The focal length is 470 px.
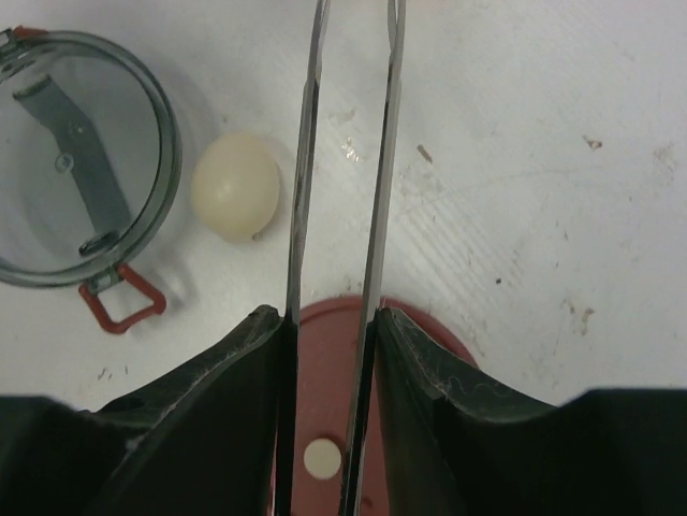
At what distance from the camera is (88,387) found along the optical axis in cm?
29.0

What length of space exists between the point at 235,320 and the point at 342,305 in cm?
6.8

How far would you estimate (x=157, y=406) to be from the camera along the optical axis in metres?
0.070

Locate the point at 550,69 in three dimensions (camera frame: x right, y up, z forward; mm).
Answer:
(117, 107, 264)

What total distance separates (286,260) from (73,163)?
0.153 m

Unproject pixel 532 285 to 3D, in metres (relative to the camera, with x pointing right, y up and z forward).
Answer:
(0.105, -0.015, 0.259)

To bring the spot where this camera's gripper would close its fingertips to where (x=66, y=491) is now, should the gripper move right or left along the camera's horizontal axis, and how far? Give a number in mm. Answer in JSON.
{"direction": "left", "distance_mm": 17}

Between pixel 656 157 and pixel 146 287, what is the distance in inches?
11.34

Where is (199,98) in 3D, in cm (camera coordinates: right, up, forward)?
(-9.1, 10.0, 29.1)

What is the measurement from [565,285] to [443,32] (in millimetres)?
161

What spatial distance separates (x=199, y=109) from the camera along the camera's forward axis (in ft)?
0.954

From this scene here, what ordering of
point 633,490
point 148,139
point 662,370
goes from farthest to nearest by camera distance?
point 148,139 → point 662,370 → point 633,490

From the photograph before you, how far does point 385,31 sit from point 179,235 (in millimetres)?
176

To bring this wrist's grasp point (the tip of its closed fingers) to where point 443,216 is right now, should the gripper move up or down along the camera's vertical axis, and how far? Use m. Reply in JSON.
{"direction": "up", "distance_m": 0.042}

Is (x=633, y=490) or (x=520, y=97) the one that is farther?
(x=520, y=97)

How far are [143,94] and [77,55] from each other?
0.042 metres

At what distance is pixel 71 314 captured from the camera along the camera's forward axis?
0.966 feet

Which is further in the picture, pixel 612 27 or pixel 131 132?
pixel 131 132

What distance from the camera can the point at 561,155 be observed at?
0.856 feet

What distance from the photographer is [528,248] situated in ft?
0.855

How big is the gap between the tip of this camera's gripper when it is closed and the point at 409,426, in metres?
0.066

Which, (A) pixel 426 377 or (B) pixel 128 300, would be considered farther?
(B) pixel 128 300

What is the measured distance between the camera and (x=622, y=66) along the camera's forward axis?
0.259 m

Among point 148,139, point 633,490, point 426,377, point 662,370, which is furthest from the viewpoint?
point 148,139

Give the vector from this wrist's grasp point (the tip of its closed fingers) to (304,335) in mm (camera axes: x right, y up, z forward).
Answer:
(-18, -27, 120)

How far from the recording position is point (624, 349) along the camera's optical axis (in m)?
0.251

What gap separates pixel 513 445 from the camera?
45mm
